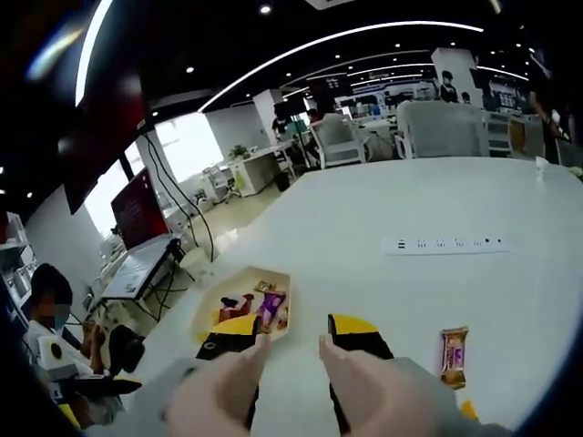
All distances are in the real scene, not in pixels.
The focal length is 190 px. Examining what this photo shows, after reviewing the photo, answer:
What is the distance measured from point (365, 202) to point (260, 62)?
416.9cm

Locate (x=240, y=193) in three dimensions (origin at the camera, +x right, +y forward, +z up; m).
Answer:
(-1.152, 3.994, 0.690)

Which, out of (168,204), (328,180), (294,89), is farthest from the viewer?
(294,89)

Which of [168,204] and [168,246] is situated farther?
[168,204]

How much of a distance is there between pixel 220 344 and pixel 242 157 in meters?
4.08

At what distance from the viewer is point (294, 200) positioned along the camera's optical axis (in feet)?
2.39

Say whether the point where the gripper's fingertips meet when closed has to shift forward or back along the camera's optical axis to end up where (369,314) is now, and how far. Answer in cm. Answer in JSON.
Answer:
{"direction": "forward", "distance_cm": 11.9}

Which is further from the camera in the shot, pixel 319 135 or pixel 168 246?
pixel 319 135

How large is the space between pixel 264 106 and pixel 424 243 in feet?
20.85

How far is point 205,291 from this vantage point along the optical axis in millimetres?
422

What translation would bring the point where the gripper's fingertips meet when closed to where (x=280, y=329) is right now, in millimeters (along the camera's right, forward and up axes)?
(-33, 133, -101)

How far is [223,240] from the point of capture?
2.54 meters

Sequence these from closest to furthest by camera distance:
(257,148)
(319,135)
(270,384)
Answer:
(270,384)
(319,135)
(257,148)

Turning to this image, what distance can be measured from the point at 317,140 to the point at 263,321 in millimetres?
1986

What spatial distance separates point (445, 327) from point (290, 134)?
413.6cm

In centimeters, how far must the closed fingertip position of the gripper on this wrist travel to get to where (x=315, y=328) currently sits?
16.6

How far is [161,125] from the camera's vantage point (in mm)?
3450

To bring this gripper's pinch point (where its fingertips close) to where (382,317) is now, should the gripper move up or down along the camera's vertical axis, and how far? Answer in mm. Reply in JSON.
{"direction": "down", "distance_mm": 76}

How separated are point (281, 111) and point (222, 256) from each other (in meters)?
3.65

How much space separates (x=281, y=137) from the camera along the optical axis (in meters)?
4.05

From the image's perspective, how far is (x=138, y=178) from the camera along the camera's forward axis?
1.526 ft

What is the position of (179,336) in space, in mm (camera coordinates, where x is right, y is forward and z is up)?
(-244, 306, -236)

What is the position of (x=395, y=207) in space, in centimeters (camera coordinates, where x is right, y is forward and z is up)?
(26.6, 45.6, 4.8)

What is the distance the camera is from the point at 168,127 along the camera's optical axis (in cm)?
361.3

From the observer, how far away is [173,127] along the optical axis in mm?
3728

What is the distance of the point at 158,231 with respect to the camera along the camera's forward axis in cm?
51.3
